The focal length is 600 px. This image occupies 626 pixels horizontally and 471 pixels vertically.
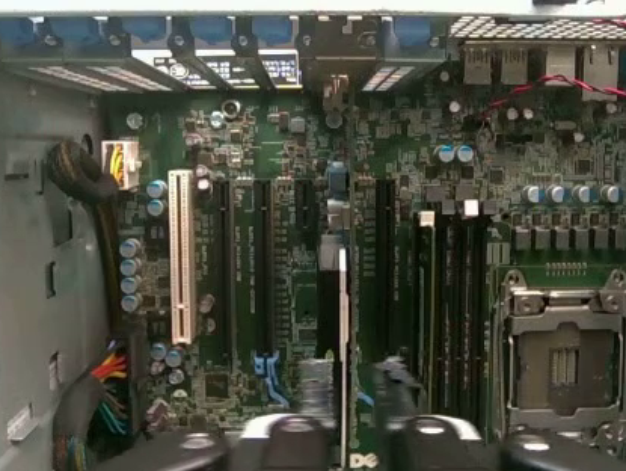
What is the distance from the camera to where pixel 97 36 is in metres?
0.181

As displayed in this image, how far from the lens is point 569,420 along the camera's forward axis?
1.032ft

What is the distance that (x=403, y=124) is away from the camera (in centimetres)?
29.7

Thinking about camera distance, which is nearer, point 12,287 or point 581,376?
point 12,287

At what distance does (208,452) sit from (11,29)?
146 mm

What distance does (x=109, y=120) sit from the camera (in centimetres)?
29.7

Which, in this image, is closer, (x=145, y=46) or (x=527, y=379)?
(x=145, y=46)

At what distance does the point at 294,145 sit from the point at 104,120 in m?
0.096

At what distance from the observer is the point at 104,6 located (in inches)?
5.71

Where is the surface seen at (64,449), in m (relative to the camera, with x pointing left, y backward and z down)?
(0.100, -0.246, 0.086)

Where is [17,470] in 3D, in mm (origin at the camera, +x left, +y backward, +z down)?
(107, -222, 85)

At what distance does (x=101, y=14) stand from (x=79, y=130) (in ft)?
0.448

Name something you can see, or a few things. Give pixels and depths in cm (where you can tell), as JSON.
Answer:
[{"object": "motherboard", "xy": [299, 206], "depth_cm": 29.8}, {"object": "CPU socket", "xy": [561, 358], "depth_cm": 31.1}, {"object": "gpu", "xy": [343, 341]}]

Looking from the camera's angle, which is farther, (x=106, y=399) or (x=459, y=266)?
(x=459, y=266)

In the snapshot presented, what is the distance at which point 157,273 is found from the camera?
30.6 cm

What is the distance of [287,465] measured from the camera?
96 millimetres

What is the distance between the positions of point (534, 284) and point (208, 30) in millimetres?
216

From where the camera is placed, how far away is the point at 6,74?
205 millimetres
